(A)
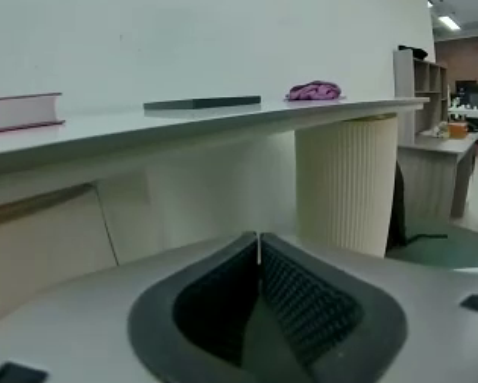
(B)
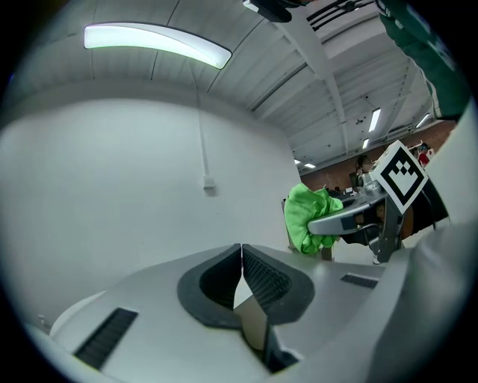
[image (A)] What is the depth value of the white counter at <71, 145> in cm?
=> Around 11.4cm.
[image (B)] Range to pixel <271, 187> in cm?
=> Estimated at 136.4cm.
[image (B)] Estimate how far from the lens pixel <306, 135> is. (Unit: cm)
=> Looks like 263.7cm.
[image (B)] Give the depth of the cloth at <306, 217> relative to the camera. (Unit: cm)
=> 18.8cm or so.
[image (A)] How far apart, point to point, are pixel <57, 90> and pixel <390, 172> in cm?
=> Around 92.0cm.
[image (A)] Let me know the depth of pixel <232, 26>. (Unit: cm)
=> Pixel <232, 26> sits about 61.9cm away.
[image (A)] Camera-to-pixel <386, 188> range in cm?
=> It's roughly 55.5cm from the lens.
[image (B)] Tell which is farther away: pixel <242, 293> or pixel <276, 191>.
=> The more distant is pixel <276, 191>.
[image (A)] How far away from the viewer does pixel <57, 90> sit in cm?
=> It's roughly 48.2cm from the lens.
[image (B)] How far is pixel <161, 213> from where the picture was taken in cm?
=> Close to 62.1cm.
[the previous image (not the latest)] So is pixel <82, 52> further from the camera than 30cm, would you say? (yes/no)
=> yes
